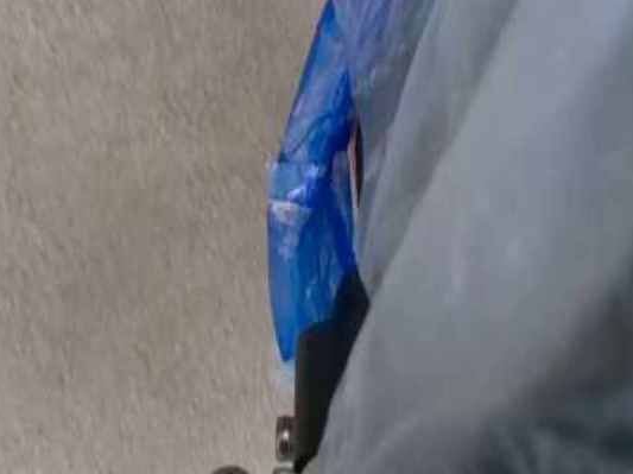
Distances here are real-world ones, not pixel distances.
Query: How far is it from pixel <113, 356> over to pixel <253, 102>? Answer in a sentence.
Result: In the real scene, pixel <113, 356> and pixel <253, 102> are separated by 135 millimetres, point to point.
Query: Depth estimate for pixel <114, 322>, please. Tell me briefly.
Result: The distance from the camera to pixel <114, 322> is 319 millimetres.
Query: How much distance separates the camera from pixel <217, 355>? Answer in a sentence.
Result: In this image, the depth of pixel <217, 355> is roughly 338 millimetres.
